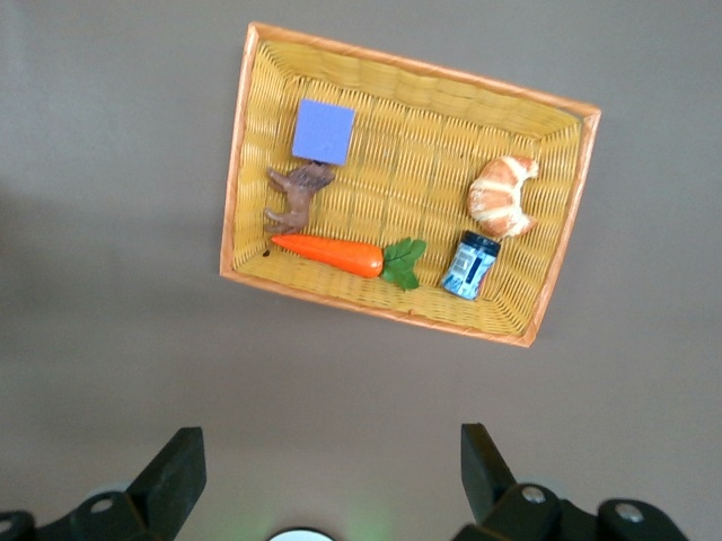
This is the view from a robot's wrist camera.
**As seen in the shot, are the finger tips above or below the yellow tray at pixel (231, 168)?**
below

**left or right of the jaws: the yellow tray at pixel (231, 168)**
left

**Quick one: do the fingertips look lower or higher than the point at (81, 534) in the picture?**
higher

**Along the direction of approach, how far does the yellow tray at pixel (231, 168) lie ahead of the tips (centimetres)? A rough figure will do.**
34

